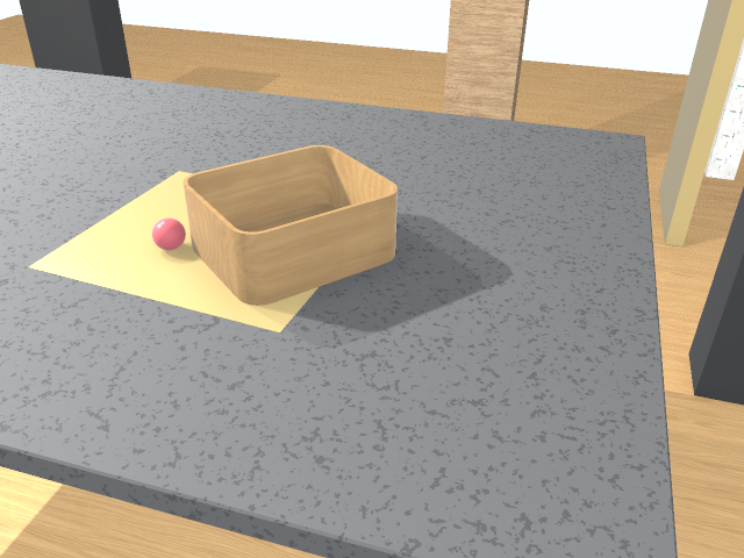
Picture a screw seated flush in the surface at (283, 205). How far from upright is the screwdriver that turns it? ~90°
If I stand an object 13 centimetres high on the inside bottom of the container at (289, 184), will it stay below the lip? No
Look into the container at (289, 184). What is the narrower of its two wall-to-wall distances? ~17 centimetres
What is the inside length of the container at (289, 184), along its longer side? ~20 centimetres
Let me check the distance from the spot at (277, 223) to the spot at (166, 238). ~15 centimetres
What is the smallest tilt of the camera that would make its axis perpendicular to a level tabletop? ~57°
